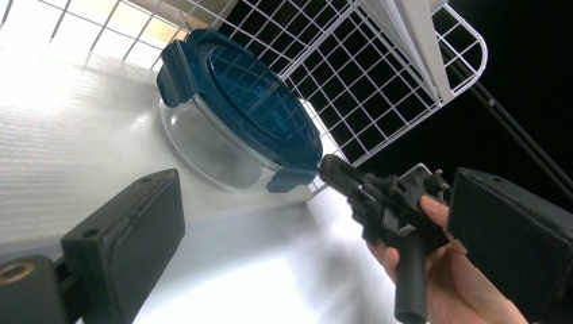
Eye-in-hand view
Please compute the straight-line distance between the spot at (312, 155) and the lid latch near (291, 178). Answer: 35 mm
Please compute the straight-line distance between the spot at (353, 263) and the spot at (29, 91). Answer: 346 mm
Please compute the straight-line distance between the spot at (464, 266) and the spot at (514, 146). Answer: 1055 mm
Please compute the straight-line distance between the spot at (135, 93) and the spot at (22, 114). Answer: 87 mm
